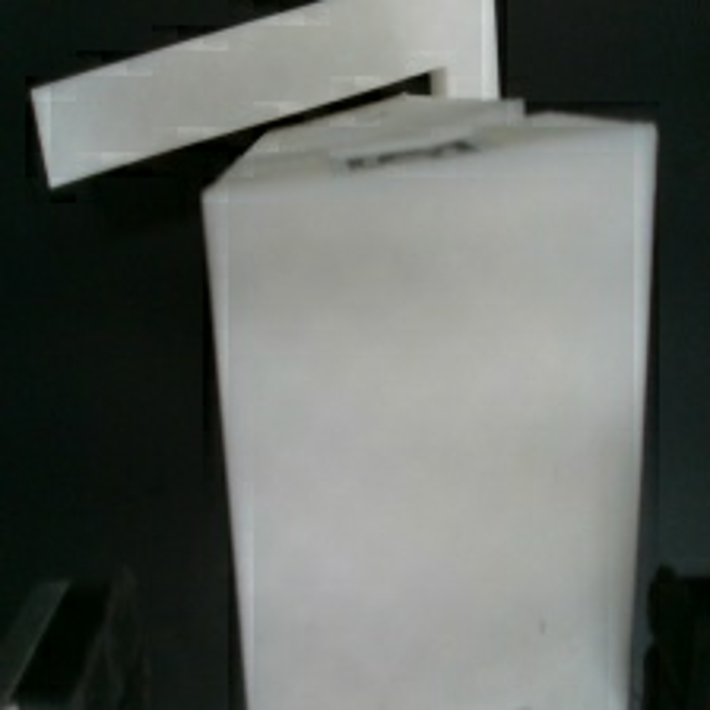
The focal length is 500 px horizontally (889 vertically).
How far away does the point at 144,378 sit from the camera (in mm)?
229

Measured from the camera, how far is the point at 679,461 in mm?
261

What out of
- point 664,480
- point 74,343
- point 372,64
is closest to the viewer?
point 372,64

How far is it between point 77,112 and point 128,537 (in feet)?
0.379

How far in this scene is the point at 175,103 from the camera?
184mm

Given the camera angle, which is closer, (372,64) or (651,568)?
(372,64)

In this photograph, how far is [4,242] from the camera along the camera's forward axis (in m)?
0.215

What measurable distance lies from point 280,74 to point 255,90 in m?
0.010

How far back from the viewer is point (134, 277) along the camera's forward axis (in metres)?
0.222

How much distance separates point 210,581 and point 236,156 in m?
0.118

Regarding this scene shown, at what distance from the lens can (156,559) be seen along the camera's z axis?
0.244 metres

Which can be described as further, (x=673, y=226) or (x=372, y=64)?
(x=673, y=226)

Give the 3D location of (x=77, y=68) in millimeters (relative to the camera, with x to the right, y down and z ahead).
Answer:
(-116, -65, 207)

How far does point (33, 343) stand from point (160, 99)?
9.6 centimetres

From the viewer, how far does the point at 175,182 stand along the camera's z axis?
0.712ft

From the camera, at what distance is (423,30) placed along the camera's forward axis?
0.191m

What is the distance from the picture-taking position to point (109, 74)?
0.181 meters

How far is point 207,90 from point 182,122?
12 mm

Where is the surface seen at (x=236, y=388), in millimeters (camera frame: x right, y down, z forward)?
(-18, 3, 72)

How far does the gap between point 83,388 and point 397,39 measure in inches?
6.43

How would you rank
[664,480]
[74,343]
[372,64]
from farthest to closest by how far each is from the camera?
[664,480]
[74,343]
[372,64]

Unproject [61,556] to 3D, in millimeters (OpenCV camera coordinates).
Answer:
(-142, 55, 239)

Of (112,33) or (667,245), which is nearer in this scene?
(112,33)
